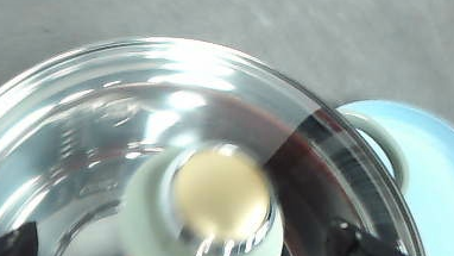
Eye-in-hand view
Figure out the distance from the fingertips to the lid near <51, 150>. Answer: roughly 18.8 centimeters
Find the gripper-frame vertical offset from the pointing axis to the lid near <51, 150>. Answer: down by 4.7 centimeters
